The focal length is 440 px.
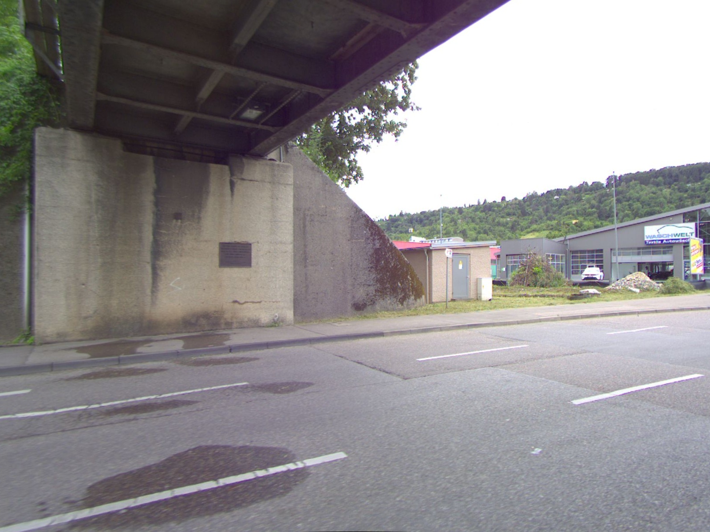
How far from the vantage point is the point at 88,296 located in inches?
379

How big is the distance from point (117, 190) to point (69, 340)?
131 inches

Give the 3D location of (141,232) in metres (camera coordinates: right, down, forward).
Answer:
(-4.94, -0.74, 10.18)

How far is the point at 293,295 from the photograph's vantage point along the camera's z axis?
12.8m

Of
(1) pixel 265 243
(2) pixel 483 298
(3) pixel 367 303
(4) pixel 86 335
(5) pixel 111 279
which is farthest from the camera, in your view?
(2) pixel 483 298

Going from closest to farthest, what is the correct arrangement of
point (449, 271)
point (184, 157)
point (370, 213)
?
point (184, 157)
point (370, 213)
point (449, 271)

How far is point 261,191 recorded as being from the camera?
11754mm

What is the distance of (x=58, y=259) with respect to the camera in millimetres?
9329

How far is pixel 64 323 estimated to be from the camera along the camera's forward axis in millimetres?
9369

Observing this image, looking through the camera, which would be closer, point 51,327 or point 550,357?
point 550,357

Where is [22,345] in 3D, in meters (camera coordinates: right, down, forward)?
(-6.15, 1.42, 8.12)

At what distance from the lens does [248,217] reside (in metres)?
11.6

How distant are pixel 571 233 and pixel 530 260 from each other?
3310 cm

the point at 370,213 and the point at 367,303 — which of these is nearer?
the point at 367,303

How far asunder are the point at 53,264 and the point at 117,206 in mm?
1723

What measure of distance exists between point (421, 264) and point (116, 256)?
49.5 feet

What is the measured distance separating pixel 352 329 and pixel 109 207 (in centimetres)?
612

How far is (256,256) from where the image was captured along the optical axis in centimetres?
1163

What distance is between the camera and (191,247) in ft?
35.4

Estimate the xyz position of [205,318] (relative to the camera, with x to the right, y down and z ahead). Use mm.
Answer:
(-3752, 1273, 10961)

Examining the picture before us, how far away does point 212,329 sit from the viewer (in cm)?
1014

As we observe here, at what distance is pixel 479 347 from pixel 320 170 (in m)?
7.88
